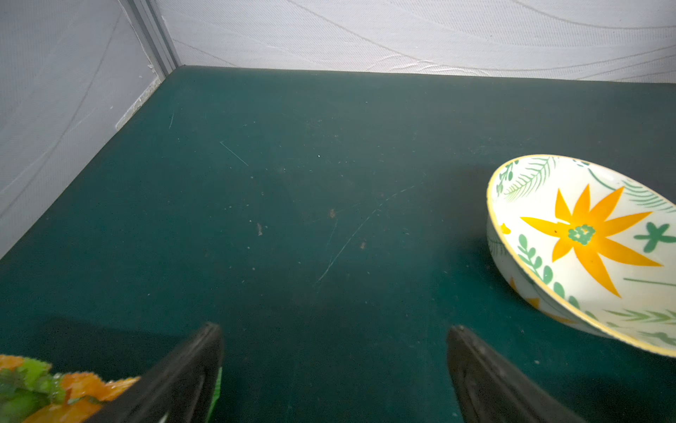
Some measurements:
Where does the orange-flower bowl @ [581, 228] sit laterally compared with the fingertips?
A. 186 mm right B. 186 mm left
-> A
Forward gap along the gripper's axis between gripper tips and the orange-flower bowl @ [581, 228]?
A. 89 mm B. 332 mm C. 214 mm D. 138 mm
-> A
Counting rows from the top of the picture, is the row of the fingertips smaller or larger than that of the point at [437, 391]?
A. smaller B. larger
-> A
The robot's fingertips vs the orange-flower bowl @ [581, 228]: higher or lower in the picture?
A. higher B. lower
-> B
